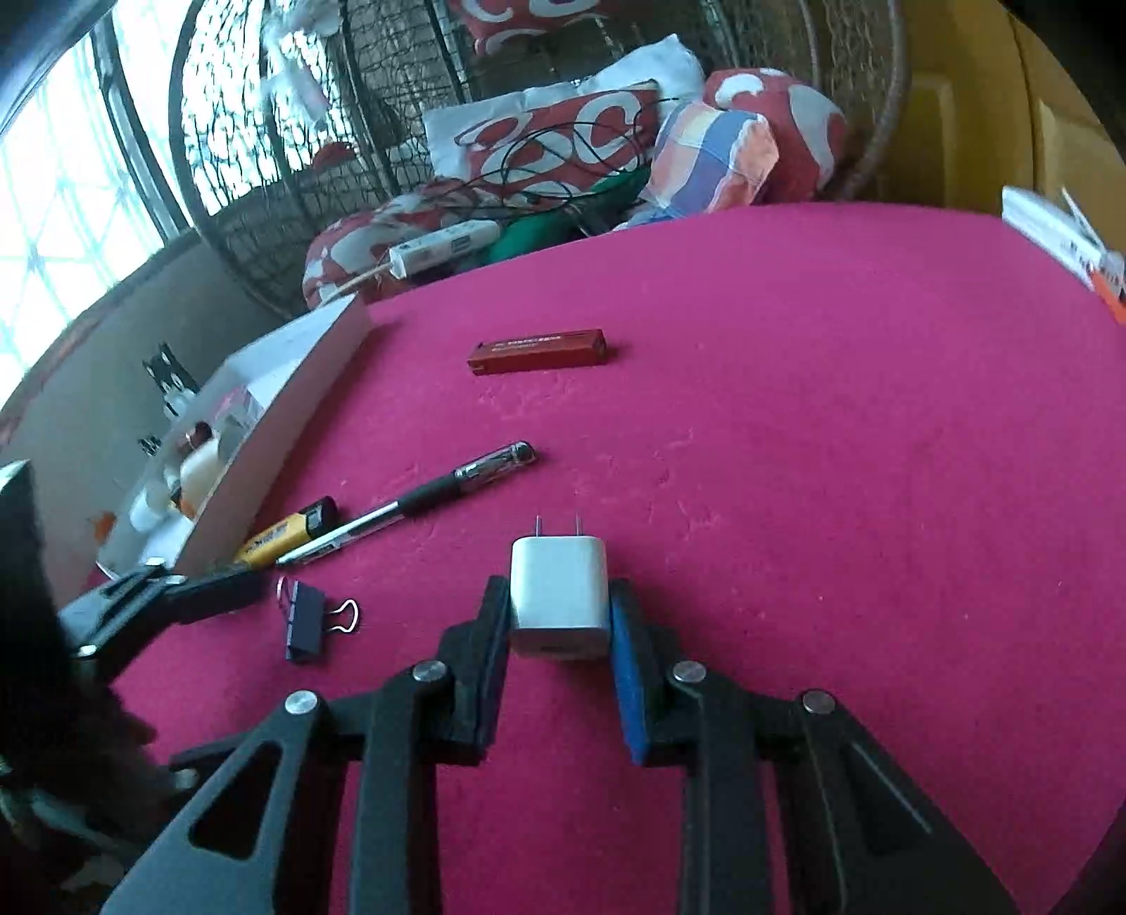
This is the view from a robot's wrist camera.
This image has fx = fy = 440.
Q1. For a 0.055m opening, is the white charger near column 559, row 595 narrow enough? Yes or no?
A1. Yes.

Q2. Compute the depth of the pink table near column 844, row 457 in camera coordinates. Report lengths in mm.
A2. 131mm.

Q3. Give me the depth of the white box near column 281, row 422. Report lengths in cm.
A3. 25.8cm.

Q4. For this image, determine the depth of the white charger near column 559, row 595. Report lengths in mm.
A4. 108mm.

